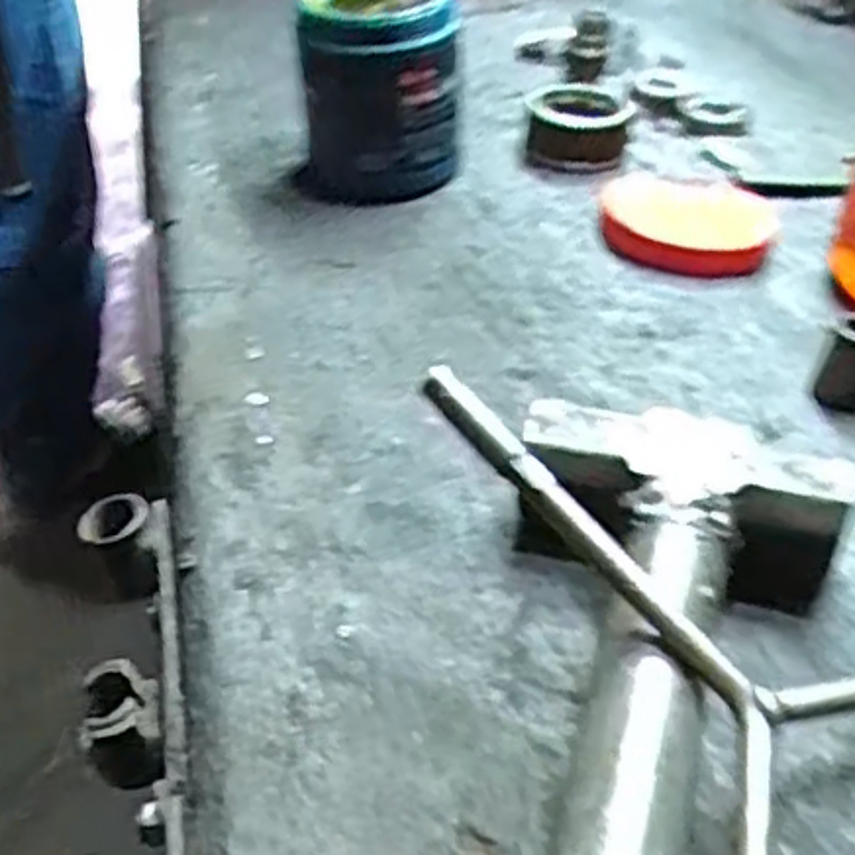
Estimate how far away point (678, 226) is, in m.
0.565
